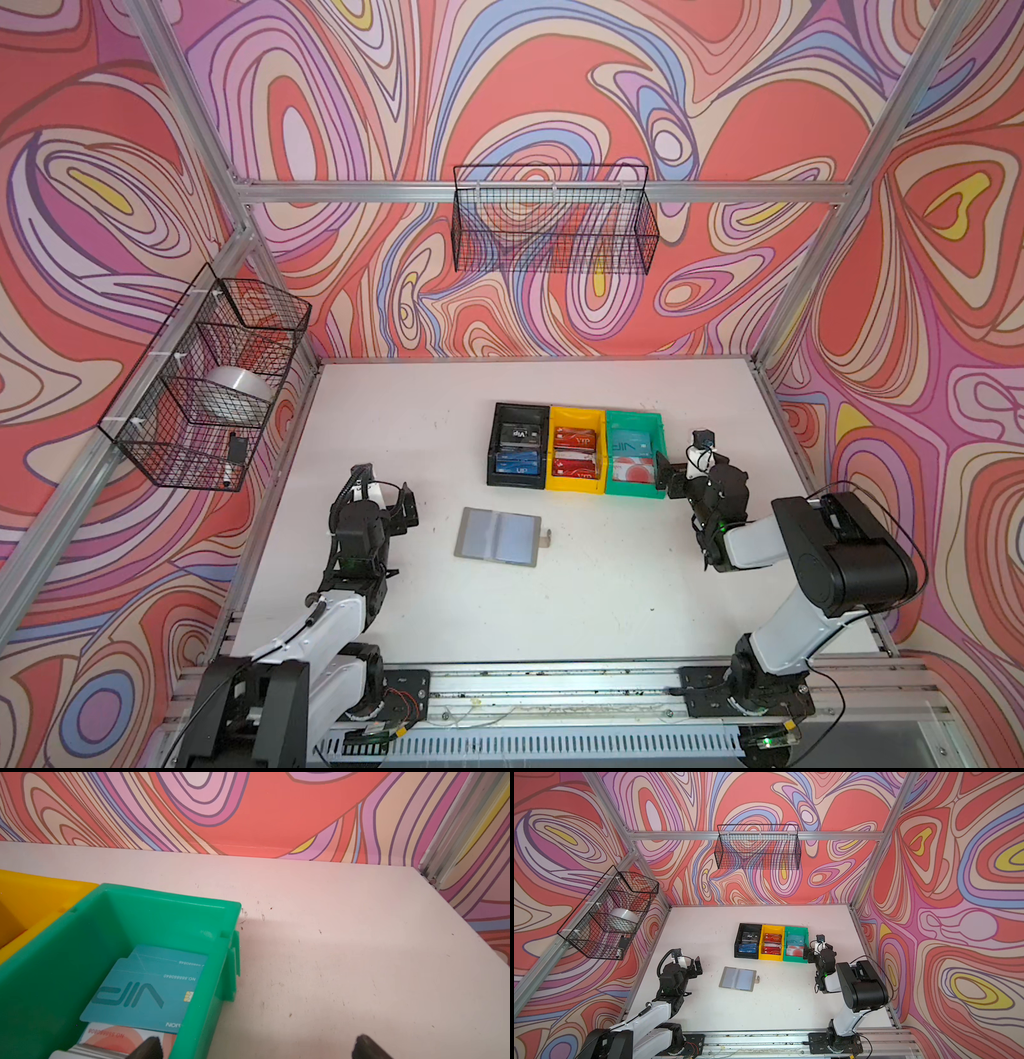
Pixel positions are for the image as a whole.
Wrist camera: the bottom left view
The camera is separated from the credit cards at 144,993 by 16.9 centimetres.
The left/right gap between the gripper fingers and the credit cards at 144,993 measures 9.0 centimetres left.
